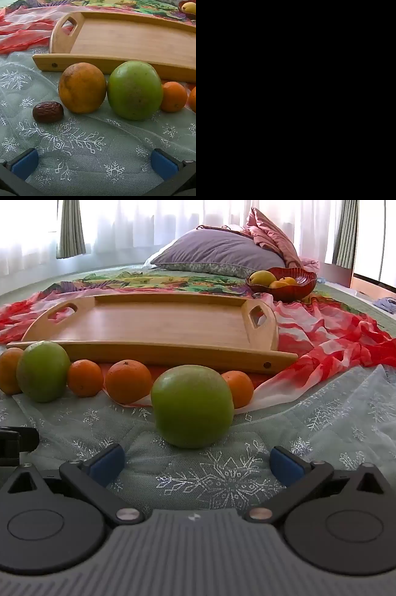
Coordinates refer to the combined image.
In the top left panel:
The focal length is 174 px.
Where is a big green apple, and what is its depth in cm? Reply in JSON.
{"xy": [135, 90], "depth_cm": 14.9}
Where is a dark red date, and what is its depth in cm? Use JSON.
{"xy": [48, 115], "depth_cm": 15.9}
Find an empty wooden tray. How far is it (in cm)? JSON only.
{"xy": [133, 39], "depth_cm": 30.3}
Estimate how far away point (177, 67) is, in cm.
20.6
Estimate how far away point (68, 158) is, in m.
0.140
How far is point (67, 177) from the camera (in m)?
0.129
